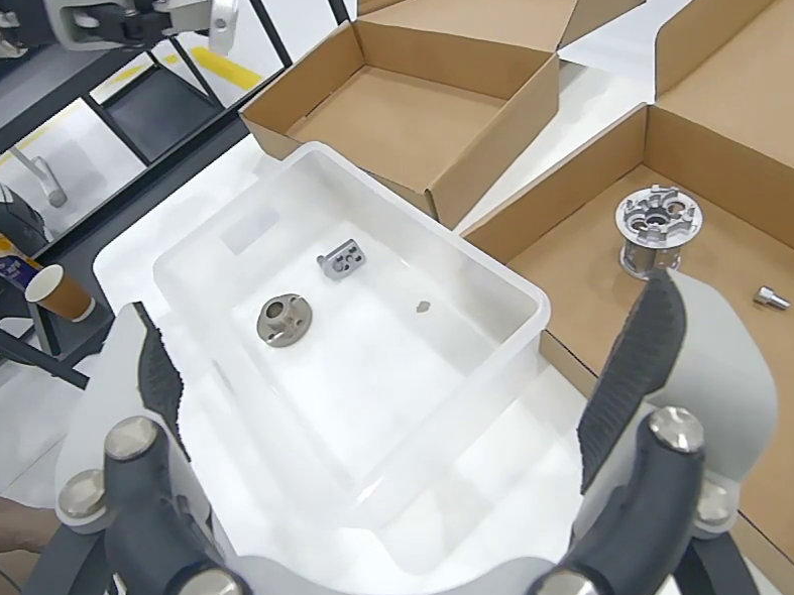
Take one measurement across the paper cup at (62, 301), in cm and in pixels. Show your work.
Actual size ≈ 11.4 cm
Edge pixels: (36, 275), (82, 320)
Size in pixels = √((82 − 36)² + (320 − 275)²) = 64 px
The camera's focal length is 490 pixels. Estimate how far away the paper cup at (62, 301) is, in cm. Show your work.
Distance from the camera = focal length × actual size / size in pixels = 490 × 11.4 / 64 = 87.3 cm
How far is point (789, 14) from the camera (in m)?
0.393
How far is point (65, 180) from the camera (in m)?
1.903
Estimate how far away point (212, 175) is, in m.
0.658
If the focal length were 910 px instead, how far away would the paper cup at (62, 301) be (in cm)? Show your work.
Distance from the camera = focal length × actual size / size in pixels = 910 × 11.4 / 64 = 162.1 cm
